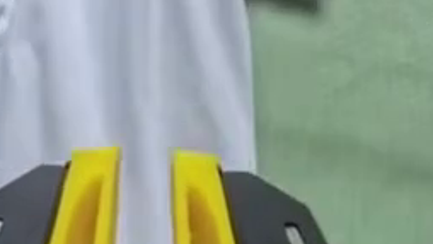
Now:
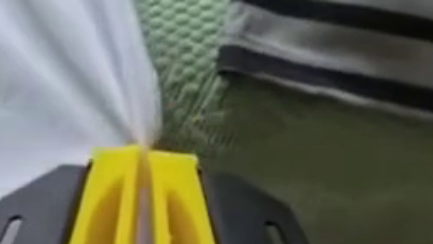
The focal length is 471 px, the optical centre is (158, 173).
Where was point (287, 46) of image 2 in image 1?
out of view
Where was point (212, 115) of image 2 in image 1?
out of view
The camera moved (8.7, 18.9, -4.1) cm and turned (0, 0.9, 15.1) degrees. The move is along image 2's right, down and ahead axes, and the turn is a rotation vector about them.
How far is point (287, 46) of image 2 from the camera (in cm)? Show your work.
Same point in image 1: out of view, so can't triangulate
Depth ≈ 21.1 cm
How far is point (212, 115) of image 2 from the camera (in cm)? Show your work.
Same point in image 1: out of view, so can't triangulate
Depth ≈ 22.0 cm
